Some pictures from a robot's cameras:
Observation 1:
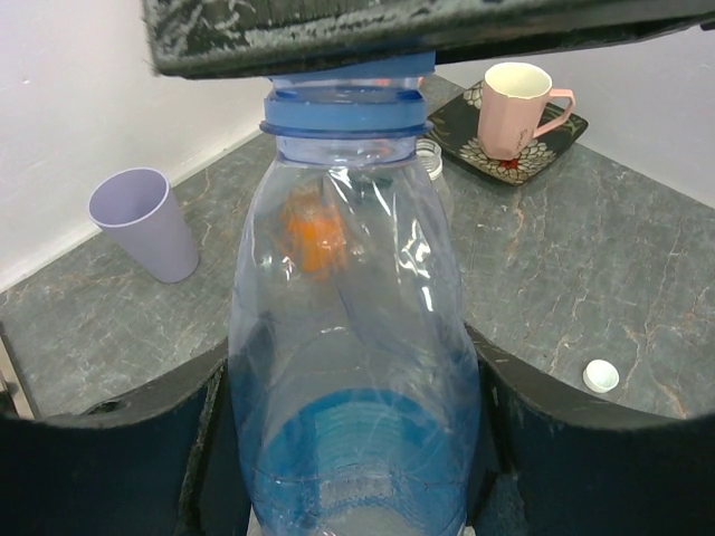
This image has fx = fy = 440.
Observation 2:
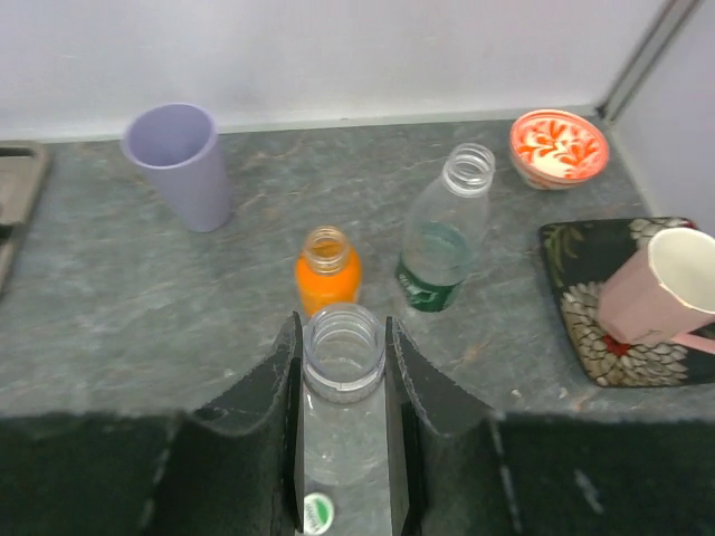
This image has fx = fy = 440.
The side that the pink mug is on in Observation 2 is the right.
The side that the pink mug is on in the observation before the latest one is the right.
